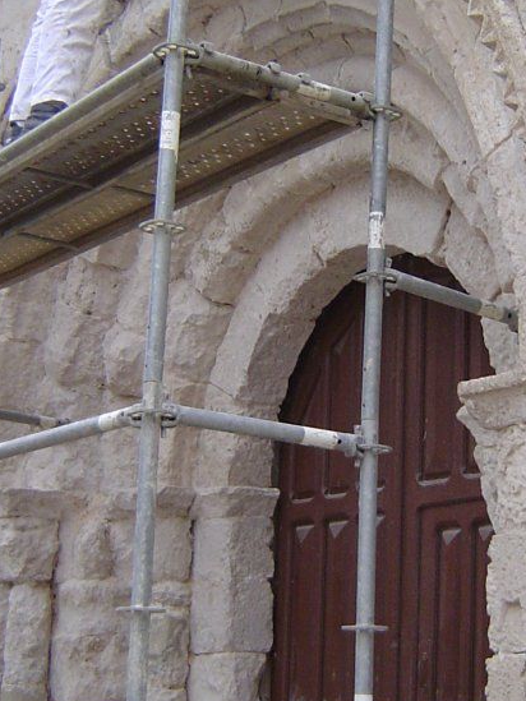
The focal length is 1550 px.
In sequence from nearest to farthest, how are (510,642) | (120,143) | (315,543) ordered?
1. (510,642)
2. (120,143)
3. (315,543)

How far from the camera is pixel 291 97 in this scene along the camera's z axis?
3530 millimetres

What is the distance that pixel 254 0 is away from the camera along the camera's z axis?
490 cm

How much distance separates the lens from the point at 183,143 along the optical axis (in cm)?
400

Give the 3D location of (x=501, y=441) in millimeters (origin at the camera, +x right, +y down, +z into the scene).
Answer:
(532, 202, 3454)

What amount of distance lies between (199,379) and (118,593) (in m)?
0.83

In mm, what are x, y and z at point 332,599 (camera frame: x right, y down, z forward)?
(228, 817, 5091)

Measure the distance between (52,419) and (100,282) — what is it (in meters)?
0.59

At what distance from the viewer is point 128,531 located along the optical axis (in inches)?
222

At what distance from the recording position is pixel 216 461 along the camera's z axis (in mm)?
5414

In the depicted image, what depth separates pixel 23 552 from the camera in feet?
18.4

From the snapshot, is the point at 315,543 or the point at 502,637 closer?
the point at 502,637

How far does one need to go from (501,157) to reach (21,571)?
2.77 metres

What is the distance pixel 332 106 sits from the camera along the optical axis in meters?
3.52

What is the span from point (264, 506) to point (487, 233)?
176 cm

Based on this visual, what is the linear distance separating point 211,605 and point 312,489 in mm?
538

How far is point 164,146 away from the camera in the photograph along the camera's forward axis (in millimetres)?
3244

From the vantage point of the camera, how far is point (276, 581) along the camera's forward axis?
5387 millimetres

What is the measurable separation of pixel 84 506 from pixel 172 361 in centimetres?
64

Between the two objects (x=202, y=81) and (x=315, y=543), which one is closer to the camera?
(x=202, y=81)

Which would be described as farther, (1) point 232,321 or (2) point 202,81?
(1) point 232,321

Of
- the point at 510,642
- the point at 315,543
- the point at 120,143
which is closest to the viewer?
the point at 510,642

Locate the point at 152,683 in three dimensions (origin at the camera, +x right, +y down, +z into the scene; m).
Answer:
(-0.38, 1.15, 5.39)
